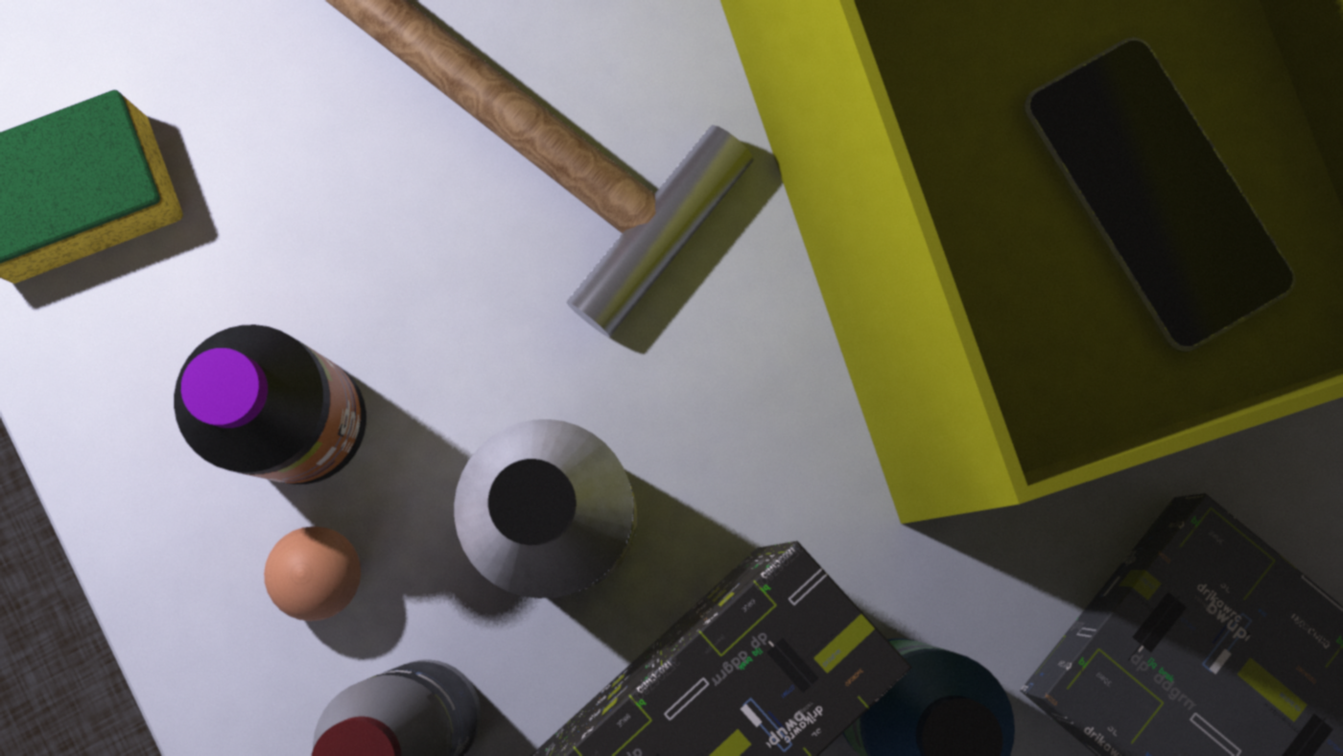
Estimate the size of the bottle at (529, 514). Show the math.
Physical span ≈ 6.8 cm
Edges: (460, 542), (627, 475)
Apparent span = √((627 - 460)² + (542 - 475)²) = 180 px
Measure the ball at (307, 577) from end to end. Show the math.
Physical span ≈ 4.1 cm
Edges: (278, 607), (346, 539)
Apparent span = √((346 - 278)² + (607 - 539)²) = 96 px
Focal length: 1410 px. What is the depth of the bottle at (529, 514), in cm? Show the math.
Depth = focal length × physical span / apparent span = 1410 × 6.8 / 180 = 53.3 cm
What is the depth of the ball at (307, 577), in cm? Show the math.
Depth = focal length × physical span / apparent span = 1410 × 4.1 / 96 = 60.2 cm
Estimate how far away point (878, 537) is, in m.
0.668
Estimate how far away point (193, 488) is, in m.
0.667
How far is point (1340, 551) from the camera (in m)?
0.669
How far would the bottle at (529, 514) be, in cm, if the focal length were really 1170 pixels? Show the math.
Depth = focal length × physical span / apparent span = 1170 × 6.8 / 180 = 44.2 cm
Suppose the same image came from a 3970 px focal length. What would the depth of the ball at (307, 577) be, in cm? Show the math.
Depth = focal length × physical span / apparent span = 3970 × 4.1 / 96 = 169.6 cm
